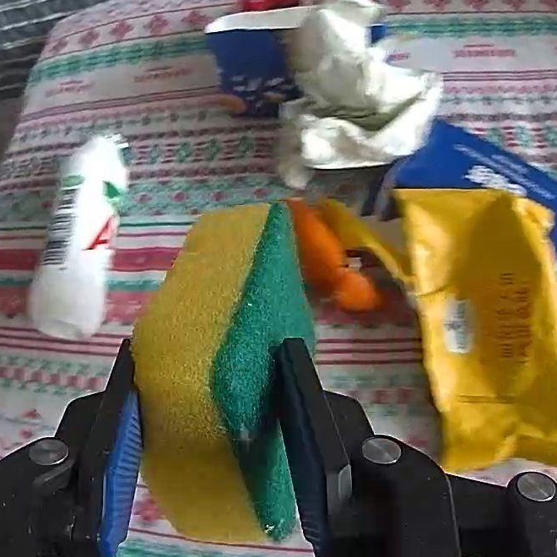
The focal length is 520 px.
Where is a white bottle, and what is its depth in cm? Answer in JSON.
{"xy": [68, 289], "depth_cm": 23.6}
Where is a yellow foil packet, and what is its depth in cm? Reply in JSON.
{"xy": [486, 278], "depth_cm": 19.5}
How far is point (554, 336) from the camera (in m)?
0.170
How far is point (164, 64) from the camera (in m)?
0.344
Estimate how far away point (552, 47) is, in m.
0.269
